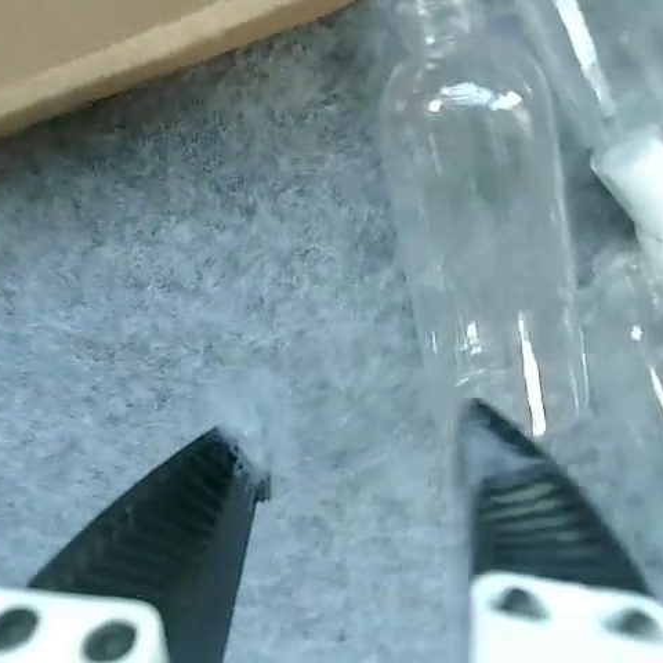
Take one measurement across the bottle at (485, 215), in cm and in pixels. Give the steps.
True size ≈ 4.6 cm
Endpoints: (398, 228), (564, 205)
Size in the image = sqrt((564 - 398)^2 + (228 - 205)^2) = 168 px
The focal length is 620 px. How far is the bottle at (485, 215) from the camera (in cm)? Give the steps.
Distance = focal length * true size / size in the image = 620 * 4.6 / 168 = 17.0 cm
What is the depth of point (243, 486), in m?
0.12
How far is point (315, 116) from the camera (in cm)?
17.0
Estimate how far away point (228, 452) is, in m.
0.12
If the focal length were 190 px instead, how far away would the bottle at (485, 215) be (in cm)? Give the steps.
Distance = focal length * true size / size in the image = 190 * 4.6 / 168 = 5.2 cm
